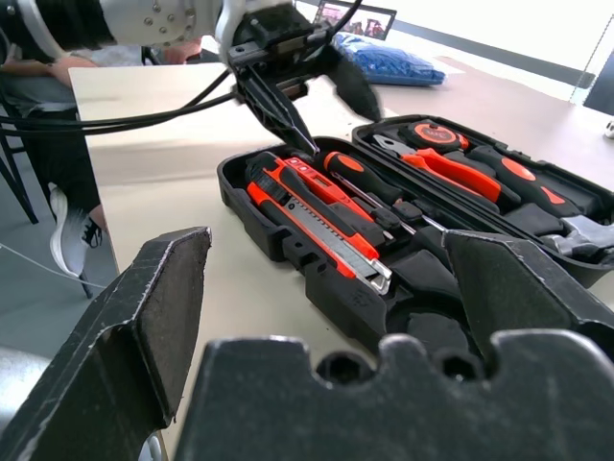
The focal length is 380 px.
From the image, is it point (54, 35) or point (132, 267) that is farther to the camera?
point (54, 35)

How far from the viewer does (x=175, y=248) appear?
7.5 cm

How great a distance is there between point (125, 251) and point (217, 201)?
0.086 meters

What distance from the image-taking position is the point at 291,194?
28.4 centimetres

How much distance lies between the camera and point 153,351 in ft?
0.205

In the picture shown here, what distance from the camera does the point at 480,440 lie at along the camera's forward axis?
0.040 m

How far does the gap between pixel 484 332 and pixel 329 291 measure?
137mm

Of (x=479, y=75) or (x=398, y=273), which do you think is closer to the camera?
(x=398, y=273)

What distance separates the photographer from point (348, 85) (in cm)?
26.2

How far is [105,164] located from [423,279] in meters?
0.294

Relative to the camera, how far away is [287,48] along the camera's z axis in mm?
243

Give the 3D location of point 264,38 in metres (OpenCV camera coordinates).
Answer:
(-0.024, -0.116, 0.233)

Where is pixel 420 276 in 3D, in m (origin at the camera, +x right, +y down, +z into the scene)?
(0.072, 0.030, 0.232)

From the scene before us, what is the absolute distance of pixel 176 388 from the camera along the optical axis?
0.071m

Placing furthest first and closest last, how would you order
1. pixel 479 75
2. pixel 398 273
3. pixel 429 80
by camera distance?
pixel 479 75 → pixel 429 80 → pixel 398 273

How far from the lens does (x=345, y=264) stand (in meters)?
0.236

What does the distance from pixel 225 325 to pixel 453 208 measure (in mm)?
189

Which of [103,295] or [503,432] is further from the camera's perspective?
[103,295]

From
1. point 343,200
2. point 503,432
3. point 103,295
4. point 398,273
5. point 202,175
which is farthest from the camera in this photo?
point 202,175

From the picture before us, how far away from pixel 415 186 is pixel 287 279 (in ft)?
0.445

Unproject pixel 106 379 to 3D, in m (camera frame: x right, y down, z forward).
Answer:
(-0.030, 0.023, 0.056)

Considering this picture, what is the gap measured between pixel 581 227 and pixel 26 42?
434mm

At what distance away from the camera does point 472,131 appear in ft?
1.337
